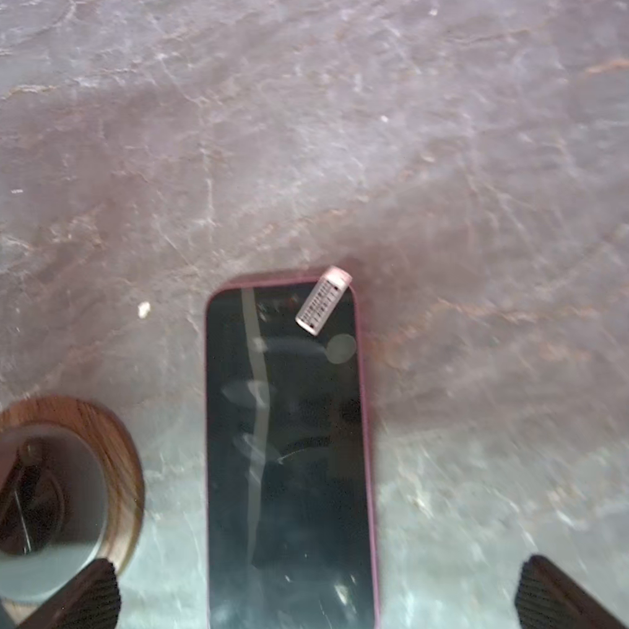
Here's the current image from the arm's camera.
gripper axis vs the pink-edged phone at (291, 462): inside 0.019 meters? no
By how much, and which way, is the wooden-based phone stand at (46, 488) off to the side of the gripper? Reply in plain English. 0.114 meters to the left, more or less.
Range to the wooden-based phone stand at (46, 488)? Reply in plain English. Depth: 0.183 meters.
